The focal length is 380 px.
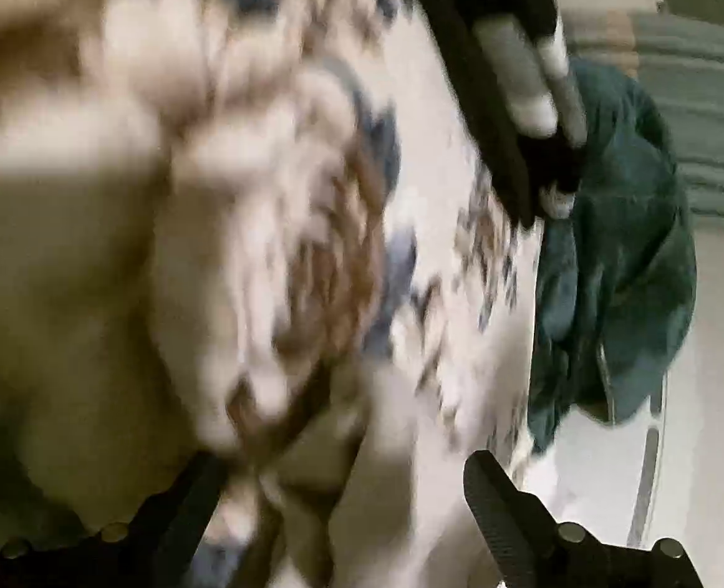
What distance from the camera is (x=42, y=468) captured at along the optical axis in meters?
0.065

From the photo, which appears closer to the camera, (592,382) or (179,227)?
(179,227)

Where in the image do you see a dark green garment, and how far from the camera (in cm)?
(618, 251), 59.6 cm

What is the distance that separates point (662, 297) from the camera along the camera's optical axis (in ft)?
2.100

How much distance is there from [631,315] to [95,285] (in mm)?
837

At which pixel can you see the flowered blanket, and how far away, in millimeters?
(120, 207), 85 millimeters

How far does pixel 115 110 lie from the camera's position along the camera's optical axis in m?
0.075

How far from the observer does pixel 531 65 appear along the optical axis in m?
0.235

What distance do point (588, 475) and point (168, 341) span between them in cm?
97.3

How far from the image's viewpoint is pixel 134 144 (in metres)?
0.083

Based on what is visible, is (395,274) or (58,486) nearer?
(58,486)

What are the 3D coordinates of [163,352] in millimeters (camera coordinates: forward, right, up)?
(101, -58, -16)

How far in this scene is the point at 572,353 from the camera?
64.3 centimetres

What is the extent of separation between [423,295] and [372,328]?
0.196ft

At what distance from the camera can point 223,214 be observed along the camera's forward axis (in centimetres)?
11.2

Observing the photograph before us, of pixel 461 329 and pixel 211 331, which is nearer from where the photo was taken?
pixel 211 331

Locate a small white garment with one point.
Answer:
(388, 550)

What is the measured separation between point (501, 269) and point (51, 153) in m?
0.381

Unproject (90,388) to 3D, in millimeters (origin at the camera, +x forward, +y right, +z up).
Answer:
(80, -71, -22)

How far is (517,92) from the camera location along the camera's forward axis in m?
0.260
